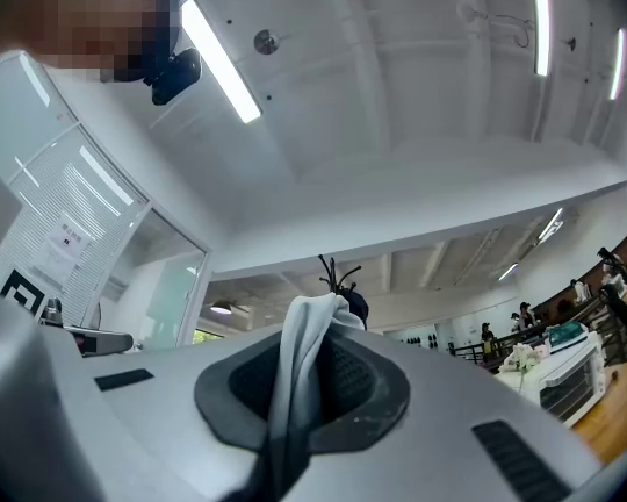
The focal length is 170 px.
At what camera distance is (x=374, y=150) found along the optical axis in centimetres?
231.4

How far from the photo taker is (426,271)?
511.3 cm

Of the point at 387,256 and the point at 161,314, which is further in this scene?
the point at 387,256

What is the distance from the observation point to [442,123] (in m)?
1.855

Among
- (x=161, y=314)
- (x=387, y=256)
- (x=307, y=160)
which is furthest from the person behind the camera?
(x=387, y=256)

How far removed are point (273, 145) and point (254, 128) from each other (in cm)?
34.2

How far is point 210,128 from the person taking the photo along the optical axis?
182.6 cm

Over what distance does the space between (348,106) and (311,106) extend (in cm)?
48.9

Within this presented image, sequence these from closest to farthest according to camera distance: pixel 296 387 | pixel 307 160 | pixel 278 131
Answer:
pixel 296 387
pixel 278 131
pixel 307 160

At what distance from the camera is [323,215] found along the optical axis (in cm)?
204.0

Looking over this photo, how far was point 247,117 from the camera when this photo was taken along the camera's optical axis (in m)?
1.200

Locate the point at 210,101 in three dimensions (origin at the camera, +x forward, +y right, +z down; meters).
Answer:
(1.495, -1.251, -1.787)

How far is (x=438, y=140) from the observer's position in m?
2.030

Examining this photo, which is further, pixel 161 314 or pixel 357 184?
pixel 357 184

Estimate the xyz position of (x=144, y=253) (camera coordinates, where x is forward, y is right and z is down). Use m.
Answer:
(1.421, -1.779, 0.074)

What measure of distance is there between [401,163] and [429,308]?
5628 millimetres

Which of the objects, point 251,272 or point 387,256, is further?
point 387,256

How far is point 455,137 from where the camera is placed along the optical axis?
76.25 inches

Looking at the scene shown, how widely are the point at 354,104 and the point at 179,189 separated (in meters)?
2.498

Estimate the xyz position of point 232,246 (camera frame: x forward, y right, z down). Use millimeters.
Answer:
(2296, -1115, -43)

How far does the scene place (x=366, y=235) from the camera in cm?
168.6

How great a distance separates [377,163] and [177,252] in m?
2.854

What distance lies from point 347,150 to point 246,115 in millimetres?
1650
